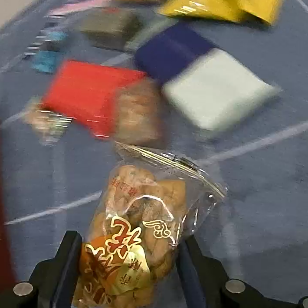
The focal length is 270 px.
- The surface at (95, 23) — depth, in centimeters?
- The surface at (95, 23) sits about 23.7 cm away.
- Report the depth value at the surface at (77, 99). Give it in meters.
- Roughly 0.219 m.
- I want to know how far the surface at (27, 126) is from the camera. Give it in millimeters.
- Roughly 262 mm.
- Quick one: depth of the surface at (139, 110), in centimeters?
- Its depth is about 17.4 cm.
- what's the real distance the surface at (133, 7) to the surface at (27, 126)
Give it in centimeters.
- Just about 17.5 cm.
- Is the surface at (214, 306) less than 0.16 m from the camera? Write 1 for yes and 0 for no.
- 1
